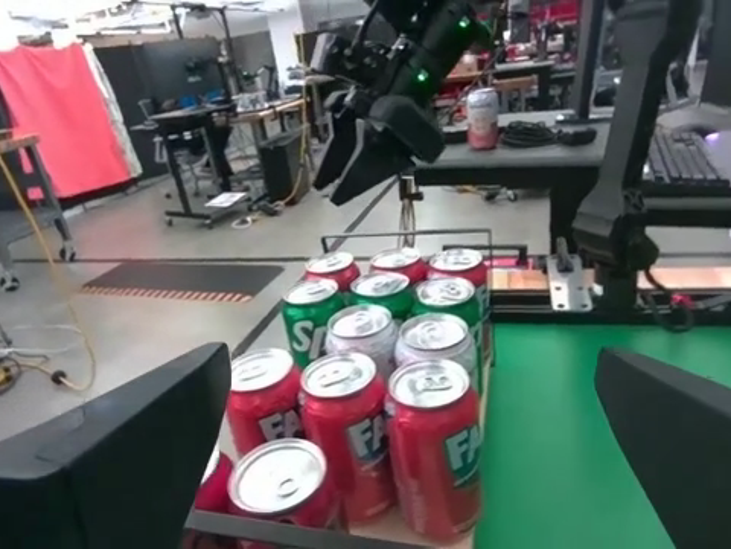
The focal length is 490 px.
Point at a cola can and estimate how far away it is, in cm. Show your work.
Location: (482, 98)
Edges: (482, 87), (482, 148)
Apparent size = 148 - 87 = 61 px
Physical size ~ 12.6 cm
Depth = focal length * physical size / apparent size = 490 * 12.6 / 61 = 101.2 cm
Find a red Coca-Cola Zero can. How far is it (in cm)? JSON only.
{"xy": [332, 266], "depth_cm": 54.2}
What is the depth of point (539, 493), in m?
0.440
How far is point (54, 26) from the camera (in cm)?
475.7
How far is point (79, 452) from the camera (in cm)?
6.0
